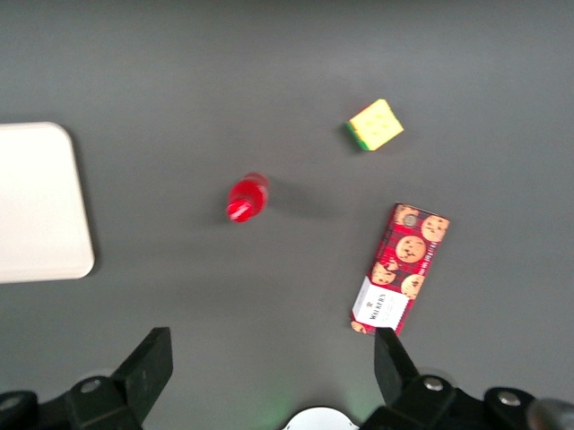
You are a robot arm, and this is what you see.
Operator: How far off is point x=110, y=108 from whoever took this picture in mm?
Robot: 559
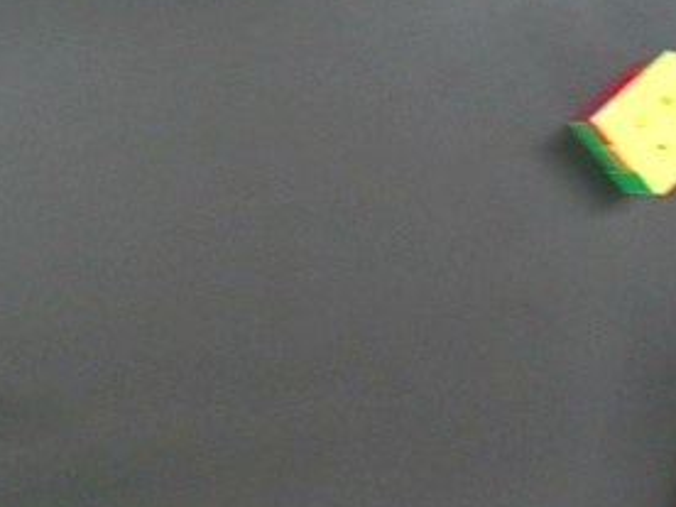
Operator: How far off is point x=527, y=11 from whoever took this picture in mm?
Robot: 563
